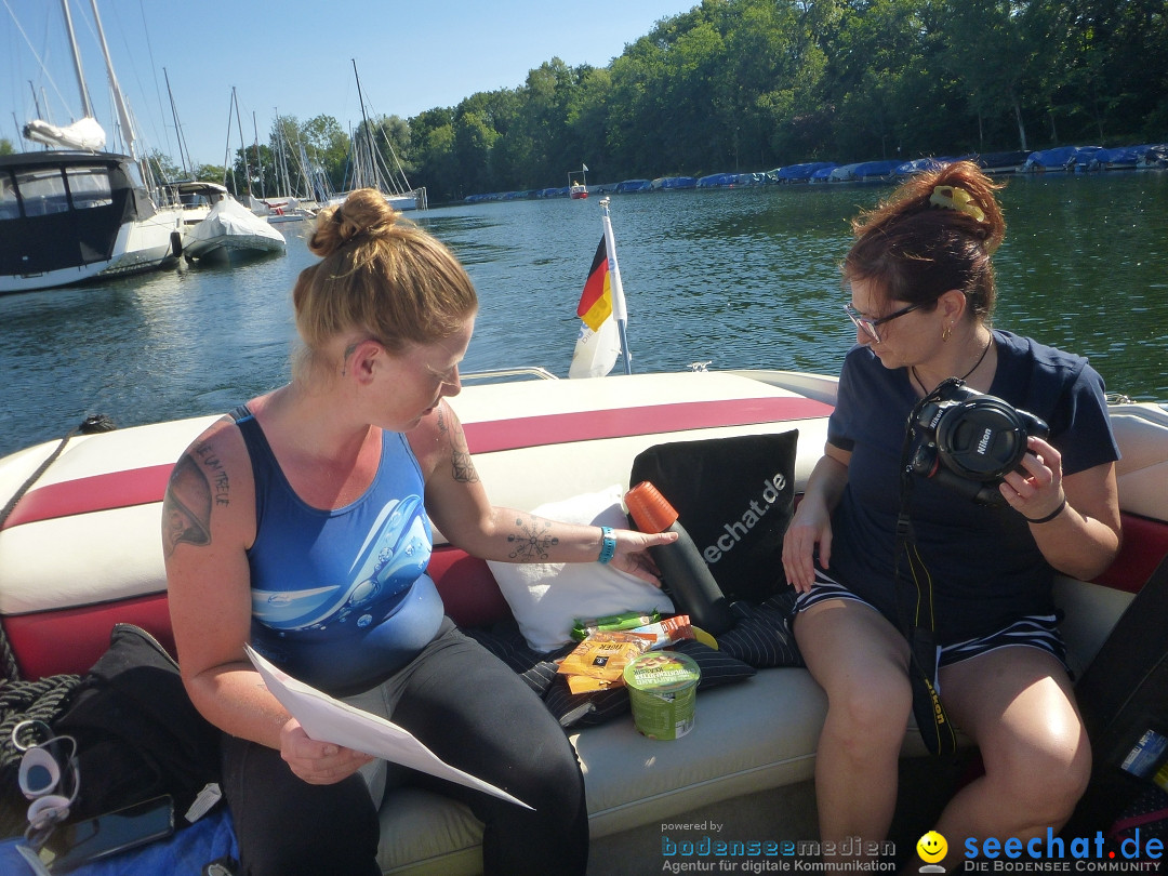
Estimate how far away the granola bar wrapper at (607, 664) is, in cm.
202.0
